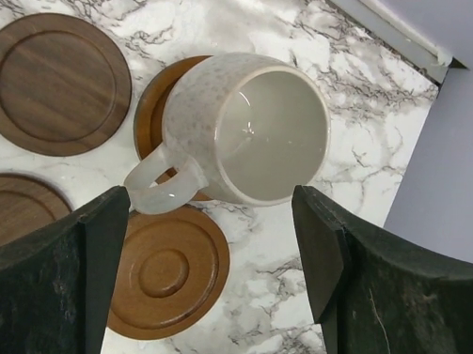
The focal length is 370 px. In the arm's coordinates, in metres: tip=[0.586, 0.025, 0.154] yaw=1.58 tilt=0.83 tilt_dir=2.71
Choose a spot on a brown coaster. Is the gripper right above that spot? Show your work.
Brown coaster: pixel (55, 83)
Where the gripper would land: (154, 158)
Error right in the image ≈ -0.051 m
Error up in the image ≈ 0.045 m
Image right, in the arm's axes = (cos(yaw), sin(yaw)) = (cos(1.58), sin(1.58)) = (-0.009, 1.000)
Image up, in the arm's axes = (-sin(yaw), cos(yaw)) = (-1.000, -0.009)
Move = error right * image right + error up * image up = -0.051 * (-0.009, 1.000) + 0.045 * (-1.000, -0.009) = (-0.045, -0.051) m
New position = tip + move = (0.586, 0.025) + (-0.045, -0.051) = (0.541, -0.026) m
Distance to move = sqrt((-0.045)^2 + (-0.051)^2) = 0.068 m
Lined up (within 0.02 m)? 0.068 >= 0.02, so no
